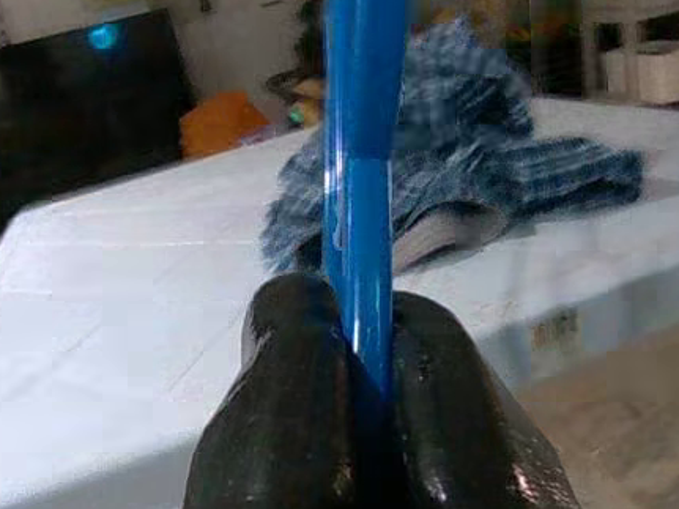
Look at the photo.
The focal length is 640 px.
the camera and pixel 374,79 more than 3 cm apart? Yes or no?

yes

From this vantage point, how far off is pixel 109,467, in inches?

11.9

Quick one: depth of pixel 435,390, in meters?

0.066

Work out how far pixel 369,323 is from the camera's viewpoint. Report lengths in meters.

0.075

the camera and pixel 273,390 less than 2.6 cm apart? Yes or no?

no

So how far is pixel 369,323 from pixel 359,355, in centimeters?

0.4

